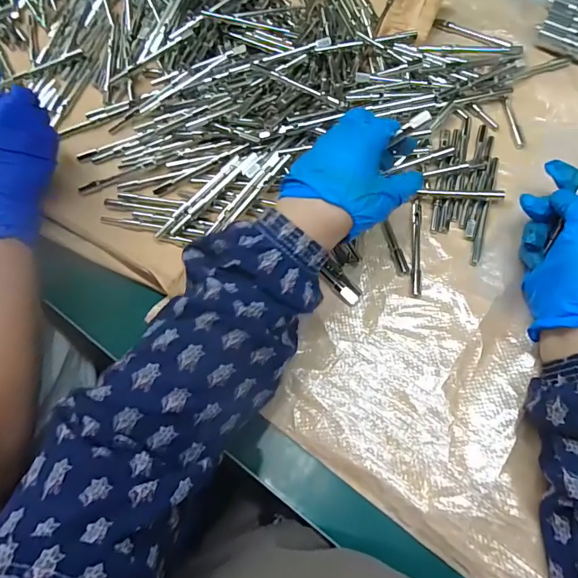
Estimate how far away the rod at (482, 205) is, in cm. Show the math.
Edges: (493, 157), (472, 266)
Real size ≈ 10.2 cm
Size in the image = sqrt((493 - 472)^2 + (266 - 157)^2) = 111 px
Focal length ≈ 420 px
Distance = focal length * real size / size in the image = 420 * 10.2 / 111 = 38.6 cm
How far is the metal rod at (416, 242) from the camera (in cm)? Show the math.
Edges: (416, 199), (415, 298)
Real size ≈ 9.0 cm
Size in the image = sqrt((416 - 415)^2 + (298 - 199)^2) = 99 px
Distance = focal length * real size / size in the image = 420 * 9.0 / 99 = 38.2 cm
